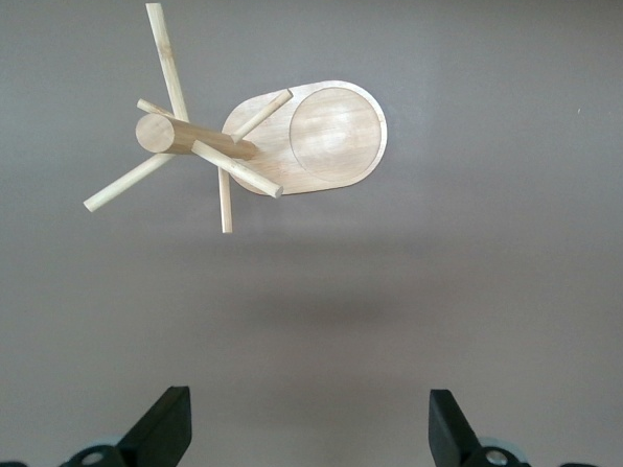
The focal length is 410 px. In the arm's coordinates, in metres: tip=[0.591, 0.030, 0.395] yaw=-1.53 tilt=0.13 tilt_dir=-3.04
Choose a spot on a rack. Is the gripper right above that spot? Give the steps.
Rack: at (260, 143)
Where the gripper would land: (327, 225)
Offset right in the picture ≈ -0.085 m
Offset up in the picture ≈ 0.111 m
Picture right, in the arm's axes = (cos(yaw), sin(yaw)) = (cos(-1.53), sin(-1.53)) = (0.041, -0.999)
Picture up, in the arm's axes = (-sin(yaw), cos(yaw)) = (0.999, 0.041)
Move = offset right · picture right + offset up · picture up = -0.085 · (0.041, -0.999) + 0.111 · (0.999, 0.041) = (0.107, 0.089) m
Goal = tip + move = (0.591, 0.030) + (0.107, 0.089) = (0.698, 0.119) m
Length of the move = √(0.107² + 0.089²) = 0.139 m
Lined up (within 0.02 m)? 0.139 ≥ 0.02, so no
